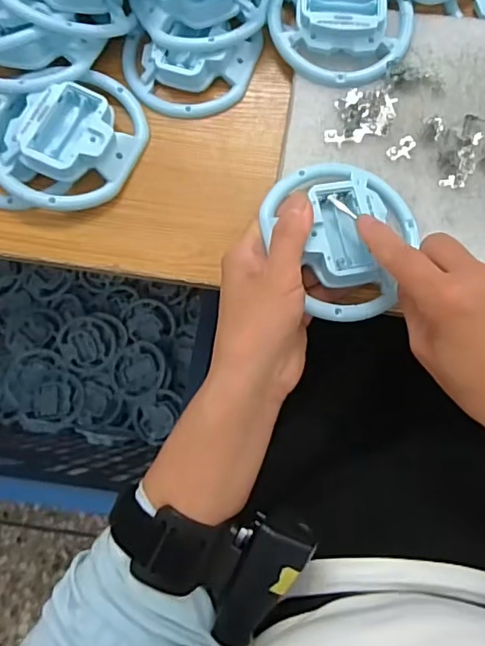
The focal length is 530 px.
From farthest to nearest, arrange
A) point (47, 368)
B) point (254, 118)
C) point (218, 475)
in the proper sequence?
point (47, 368), point (254, 118), point (218, 475)

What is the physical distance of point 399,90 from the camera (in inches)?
13.66

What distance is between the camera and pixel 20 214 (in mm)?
386

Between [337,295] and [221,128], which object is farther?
[221,128]

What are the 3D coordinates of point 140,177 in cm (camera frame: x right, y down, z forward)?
(-7.0, -10.5, 37.9)

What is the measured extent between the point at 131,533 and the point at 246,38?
321mm

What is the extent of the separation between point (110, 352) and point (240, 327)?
77.0cm

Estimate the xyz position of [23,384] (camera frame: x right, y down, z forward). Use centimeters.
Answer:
(-36.8, 9.5, 101.2)

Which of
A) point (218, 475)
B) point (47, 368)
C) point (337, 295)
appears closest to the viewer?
point (218, 475)

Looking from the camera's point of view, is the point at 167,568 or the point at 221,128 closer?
the point at 167,568

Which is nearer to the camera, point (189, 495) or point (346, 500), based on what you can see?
point (189, 495)

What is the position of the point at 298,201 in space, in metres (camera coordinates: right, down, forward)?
(0.033, -0.073, 0.305)

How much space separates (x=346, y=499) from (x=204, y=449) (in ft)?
0.44

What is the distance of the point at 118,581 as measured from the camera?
29.2 centimetres

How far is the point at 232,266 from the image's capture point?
0.31m

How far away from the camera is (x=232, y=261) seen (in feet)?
1.01

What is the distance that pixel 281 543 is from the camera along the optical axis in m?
0.29

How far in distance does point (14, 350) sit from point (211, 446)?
83.6 cm

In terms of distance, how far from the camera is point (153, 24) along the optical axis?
14.29 inches

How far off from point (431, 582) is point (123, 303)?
31.67 inches

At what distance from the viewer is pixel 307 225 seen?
298 millimetres

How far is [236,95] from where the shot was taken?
0.37 metres

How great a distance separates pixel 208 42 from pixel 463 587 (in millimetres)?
384
